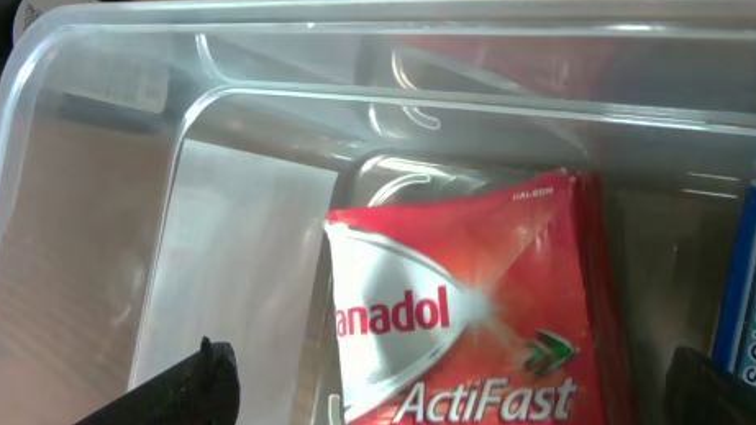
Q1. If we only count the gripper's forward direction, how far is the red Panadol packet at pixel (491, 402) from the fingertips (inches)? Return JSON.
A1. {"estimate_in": 0.5}

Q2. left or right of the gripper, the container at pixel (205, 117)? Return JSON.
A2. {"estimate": "left"}

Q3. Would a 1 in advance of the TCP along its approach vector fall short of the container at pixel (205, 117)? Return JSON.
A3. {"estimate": true}

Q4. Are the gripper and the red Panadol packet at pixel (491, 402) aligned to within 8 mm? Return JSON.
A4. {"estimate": false}

